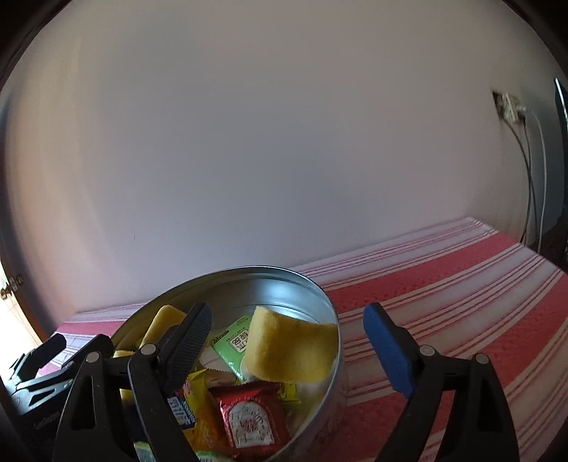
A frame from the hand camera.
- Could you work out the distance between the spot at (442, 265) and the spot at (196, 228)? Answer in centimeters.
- 34.3cm
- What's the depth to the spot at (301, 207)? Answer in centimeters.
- 28.2cm
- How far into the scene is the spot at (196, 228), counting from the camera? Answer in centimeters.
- 29.7cm
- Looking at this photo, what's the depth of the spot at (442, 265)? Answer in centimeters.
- 22.7cm
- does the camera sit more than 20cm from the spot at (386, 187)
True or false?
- true
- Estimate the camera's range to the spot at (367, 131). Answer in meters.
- 0.237m
